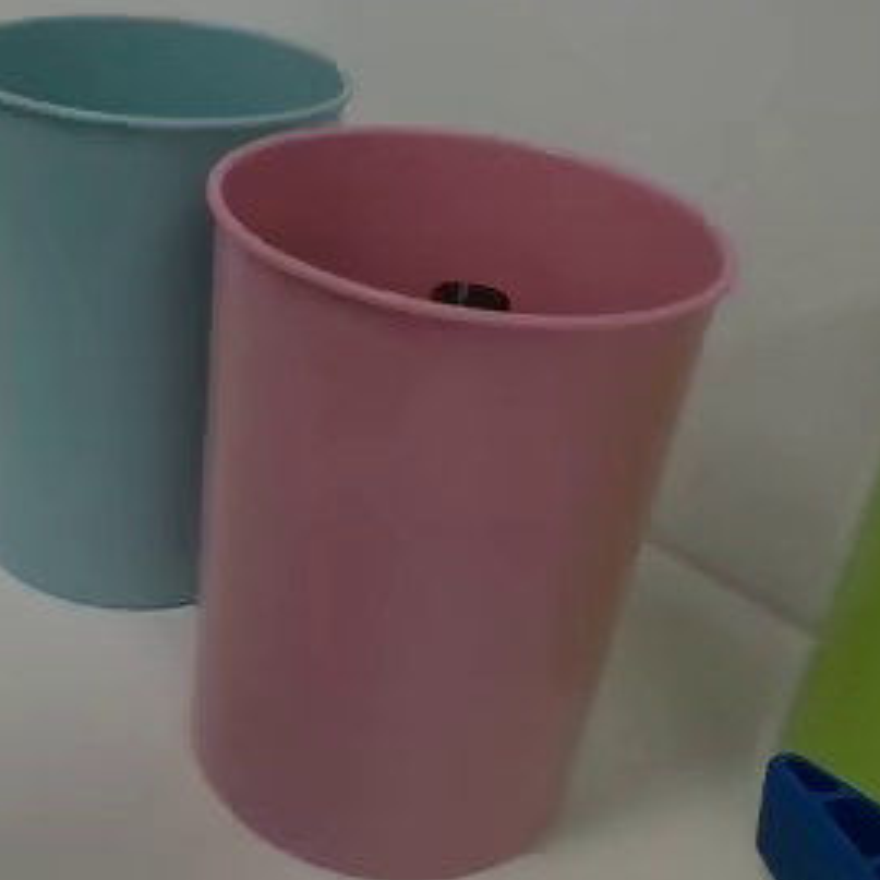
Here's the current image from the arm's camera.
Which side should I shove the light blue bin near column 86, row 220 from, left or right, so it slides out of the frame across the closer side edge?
Right

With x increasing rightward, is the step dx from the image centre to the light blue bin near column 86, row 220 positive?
No

